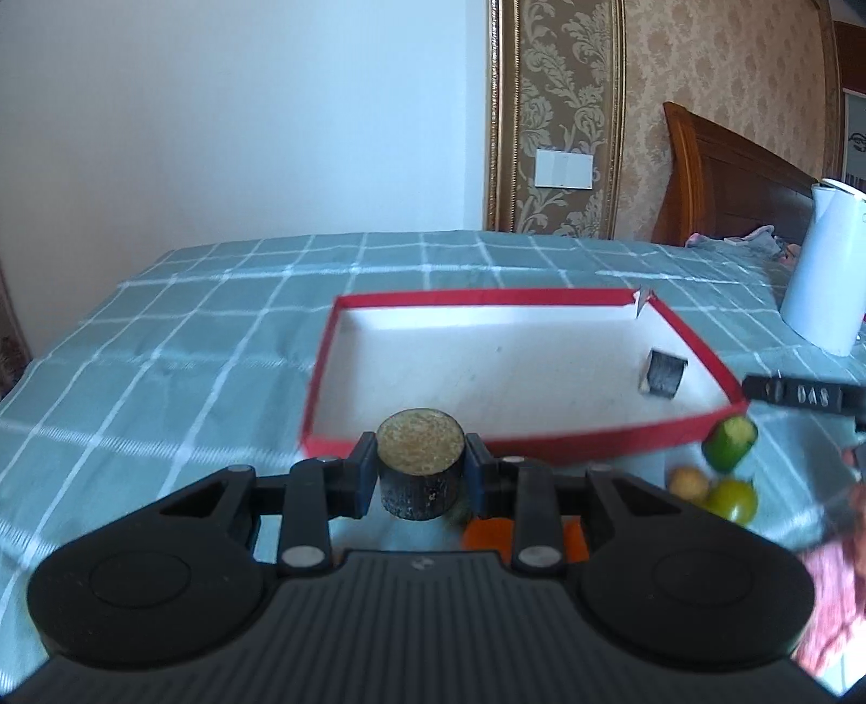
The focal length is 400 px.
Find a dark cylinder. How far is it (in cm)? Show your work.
Position in the image: (419, 443)
Edges: (379, 467), (460, 461)
Apparent span = √((460 − 379)² + (467 − 461)²) = 81 px
True span ≈ 2.6 cm
Depth = focal length × true span / apparent span = 400 × 2.6 / 81 = 12.8 cm
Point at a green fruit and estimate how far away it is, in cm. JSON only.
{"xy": [732, 500], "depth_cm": 16.5}
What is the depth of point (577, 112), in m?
0.80
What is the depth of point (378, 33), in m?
0.67
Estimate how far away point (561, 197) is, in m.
0.90
